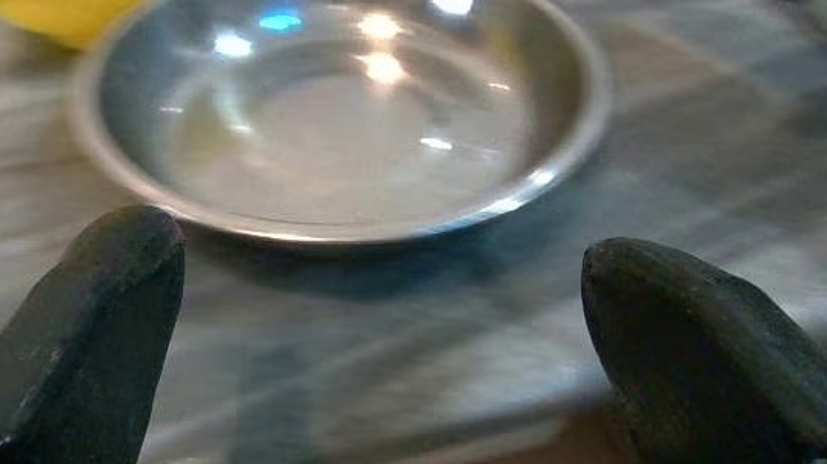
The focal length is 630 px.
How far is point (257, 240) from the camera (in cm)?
15.3
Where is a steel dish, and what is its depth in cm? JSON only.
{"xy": [340, 97], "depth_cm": 22.2}
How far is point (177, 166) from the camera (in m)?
0.19
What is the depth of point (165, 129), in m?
0.20
